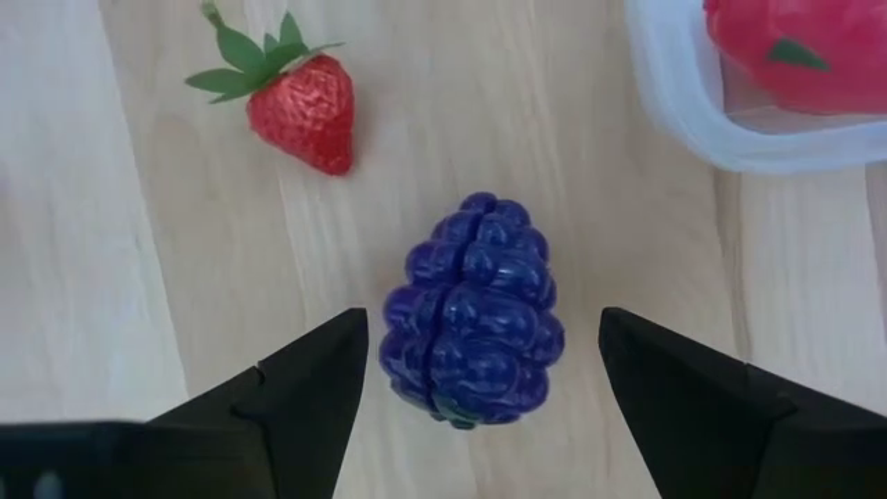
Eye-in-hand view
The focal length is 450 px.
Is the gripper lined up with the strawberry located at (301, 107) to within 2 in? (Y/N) N.
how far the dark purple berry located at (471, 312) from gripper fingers I'd put it at 0.6 cm.
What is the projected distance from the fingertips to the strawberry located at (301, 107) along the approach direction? About 3.0 cm, forward only.
